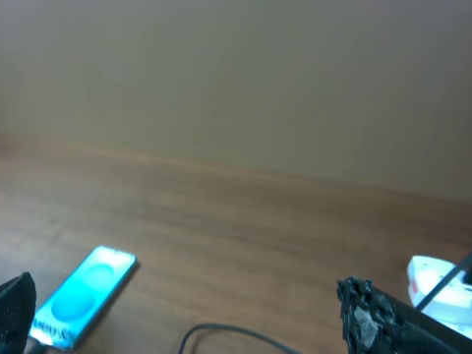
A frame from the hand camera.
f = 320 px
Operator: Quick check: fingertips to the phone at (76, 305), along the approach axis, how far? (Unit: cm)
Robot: 20.4 cm
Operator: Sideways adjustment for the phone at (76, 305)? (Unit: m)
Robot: Left 0.135 m
